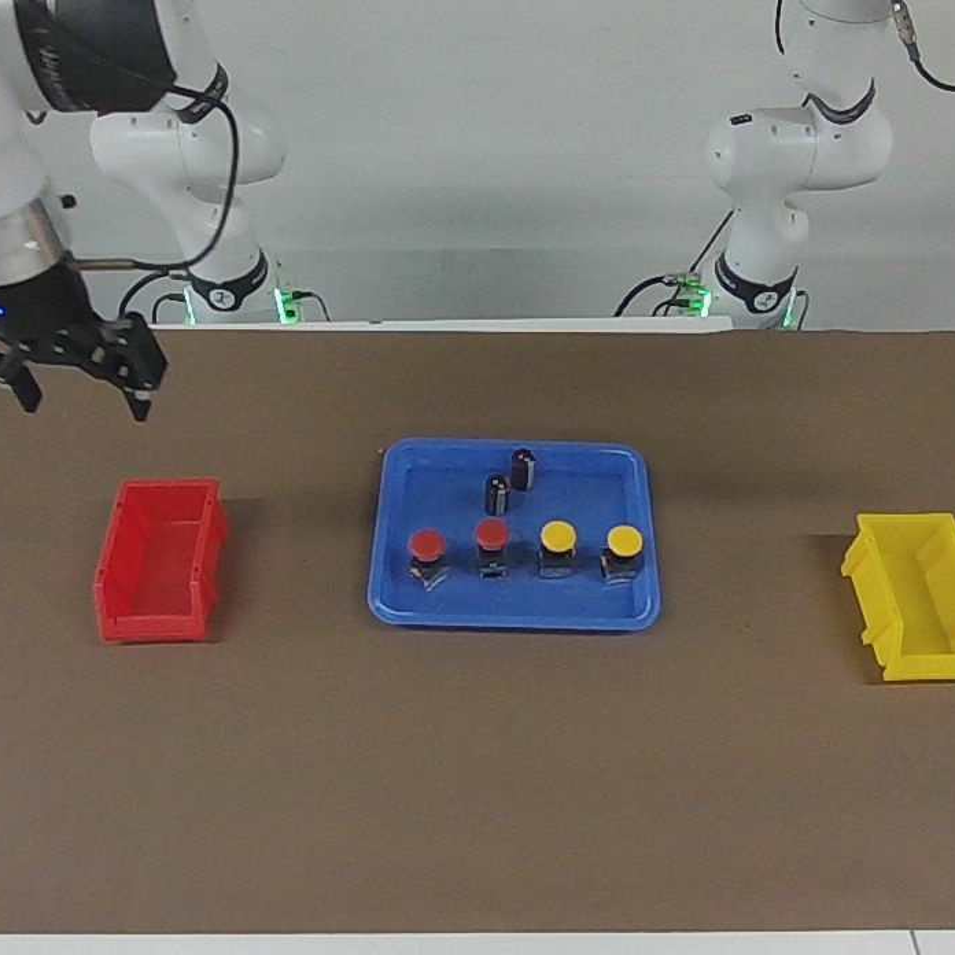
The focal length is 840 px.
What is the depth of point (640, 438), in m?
1.134
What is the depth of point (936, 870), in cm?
82.1
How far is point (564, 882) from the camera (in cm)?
80.9
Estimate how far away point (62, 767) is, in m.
0.866
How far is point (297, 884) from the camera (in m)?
0.805
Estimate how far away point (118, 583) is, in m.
0.937
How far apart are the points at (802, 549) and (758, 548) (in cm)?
5.2
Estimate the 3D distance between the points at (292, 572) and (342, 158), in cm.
103.5
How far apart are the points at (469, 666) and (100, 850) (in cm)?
40.7
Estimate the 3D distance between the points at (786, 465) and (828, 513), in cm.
8.4
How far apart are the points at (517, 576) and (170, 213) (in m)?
0.701
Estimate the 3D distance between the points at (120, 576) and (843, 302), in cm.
178.2
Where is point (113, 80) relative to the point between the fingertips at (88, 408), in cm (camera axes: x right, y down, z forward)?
10.0, -18.7, -17.6
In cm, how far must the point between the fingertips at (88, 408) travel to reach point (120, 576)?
30.5
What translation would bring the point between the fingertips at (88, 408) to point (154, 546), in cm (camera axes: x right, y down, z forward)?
-6.9, 13.5, 31.1
